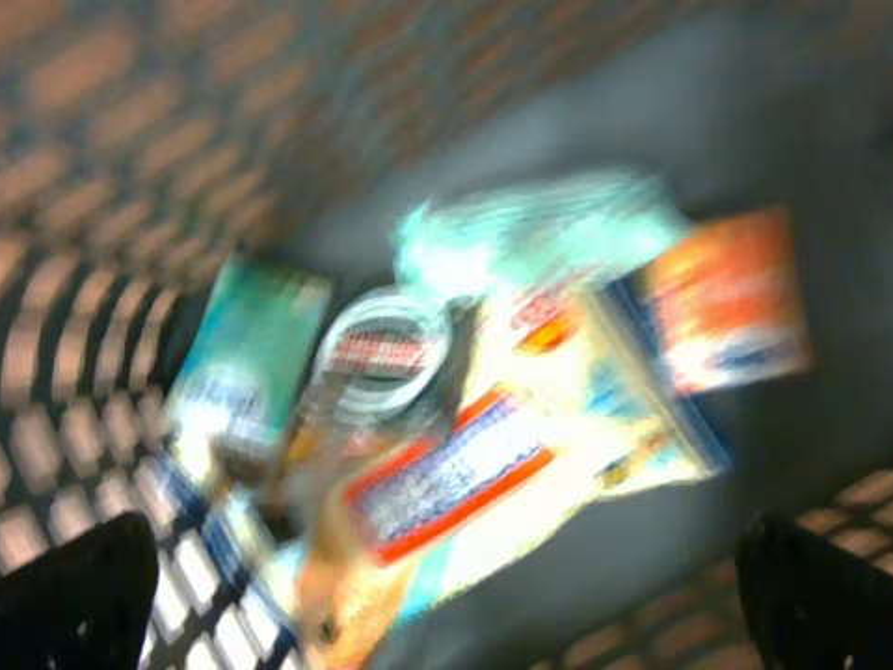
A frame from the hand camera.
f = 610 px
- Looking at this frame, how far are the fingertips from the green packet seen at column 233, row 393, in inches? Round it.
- ~8 inches
